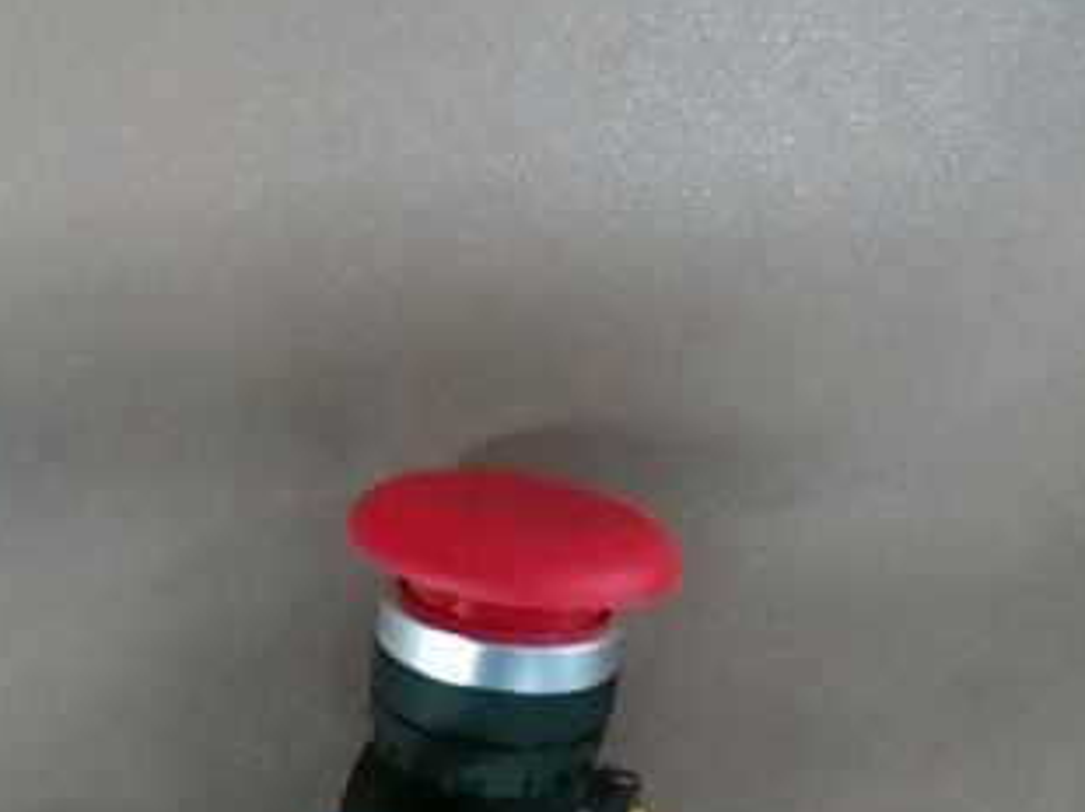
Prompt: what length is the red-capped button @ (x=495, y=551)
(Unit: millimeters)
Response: 35

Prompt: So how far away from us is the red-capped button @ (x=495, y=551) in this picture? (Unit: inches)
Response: 5.8

